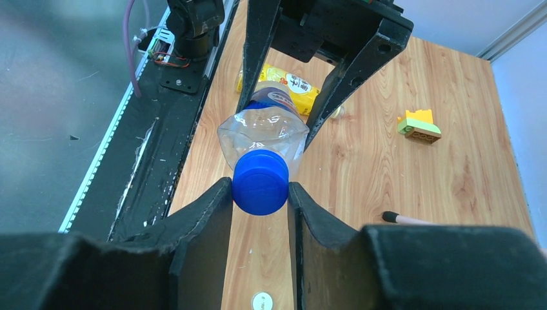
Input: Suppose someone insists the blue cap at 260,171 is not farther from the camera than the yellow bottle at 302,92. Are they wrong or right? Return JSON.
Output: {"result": "right"}
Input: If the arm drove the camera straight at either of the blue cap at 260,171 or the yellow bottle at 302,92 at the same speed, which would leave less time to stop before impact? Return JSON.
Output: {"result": "the blue cap"}
